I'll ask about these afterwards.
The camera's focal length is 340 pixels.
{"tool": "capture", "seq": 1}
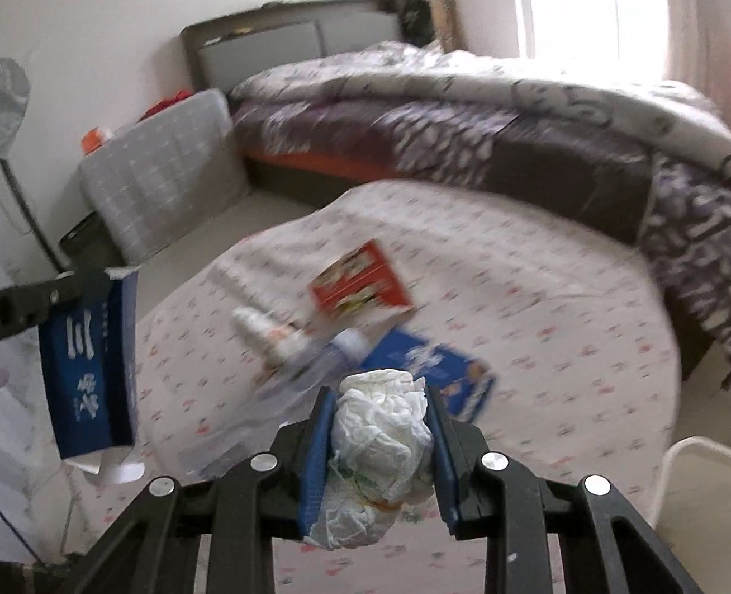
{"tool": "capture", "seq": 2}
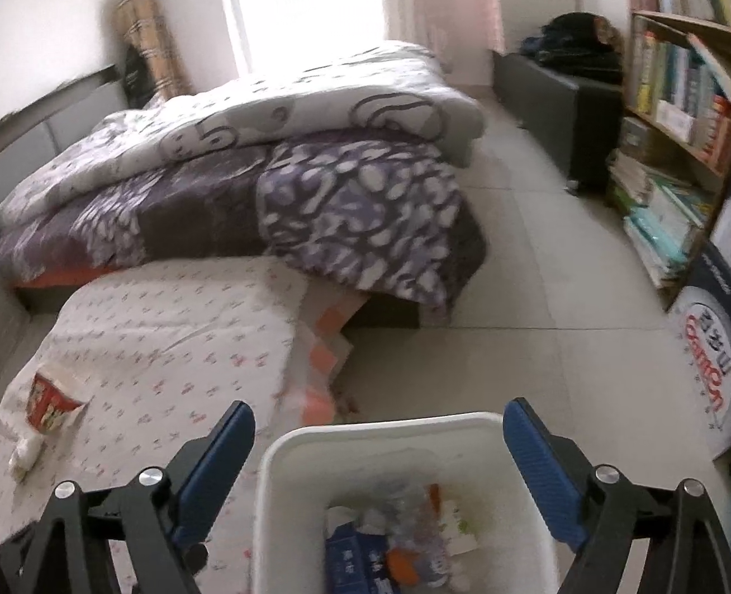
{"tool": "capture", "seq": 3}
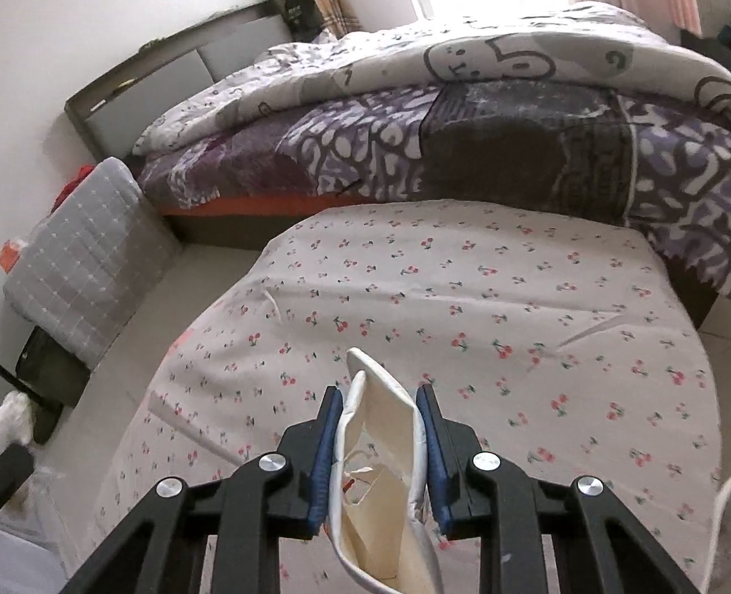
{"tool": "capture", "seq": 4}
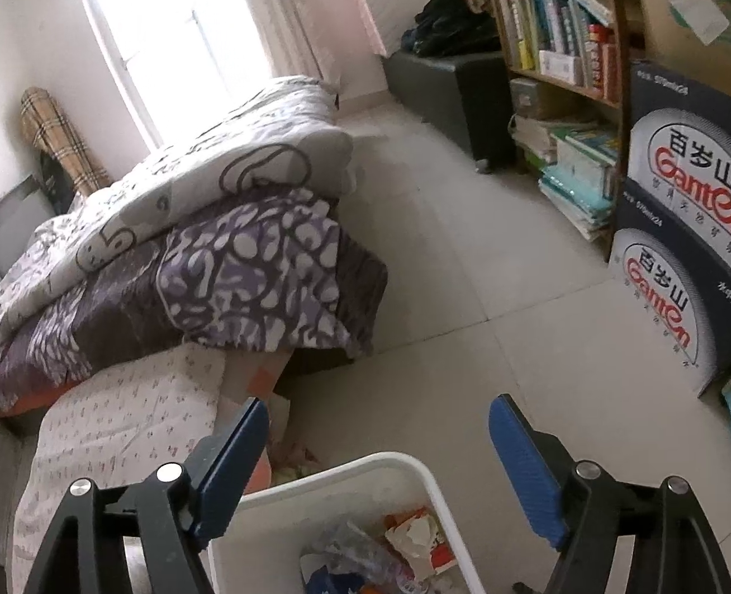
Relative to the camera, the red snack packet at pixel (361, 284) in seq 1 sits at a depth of 32.9 cm.
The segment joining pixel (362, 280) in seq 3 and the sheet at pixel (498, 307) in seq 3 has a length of 14.4 cm.
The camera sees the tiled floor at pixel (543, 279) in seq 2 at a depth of 72.6 cm.
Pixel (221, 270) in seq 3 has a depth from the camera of 105.3 cm.
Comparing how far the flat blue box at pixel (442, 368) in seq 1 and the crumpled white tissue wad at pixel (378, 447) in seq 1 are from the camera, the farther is the flat blue box.
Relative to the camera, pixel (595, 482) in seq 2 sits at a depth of 5.9 cm.
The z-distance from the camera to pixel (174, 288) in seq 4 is 45.5 cm.
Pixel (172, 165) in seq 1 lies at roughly 112.9 cm from the camera.
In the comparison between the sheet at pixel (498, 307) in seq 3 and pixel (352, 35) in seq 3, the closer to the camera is the sheet at pixel (498, 307) in seq 3.
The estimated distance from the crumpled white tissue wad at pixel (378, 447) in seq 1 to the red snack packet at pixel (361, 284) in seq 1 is 24.8 cm.
